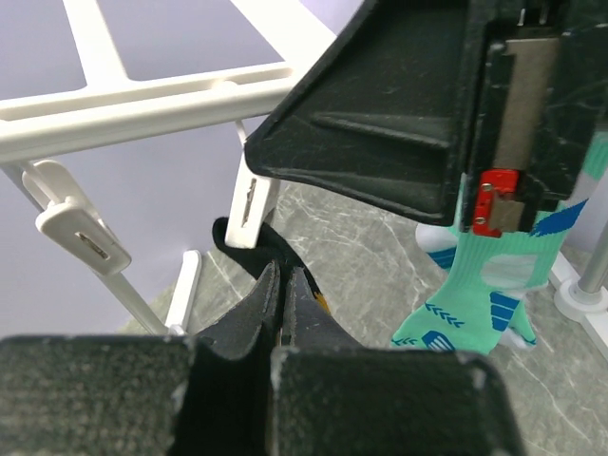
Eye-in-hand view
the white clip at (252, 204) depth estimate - 15.1 centimetres
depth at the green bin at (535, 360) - not in frame
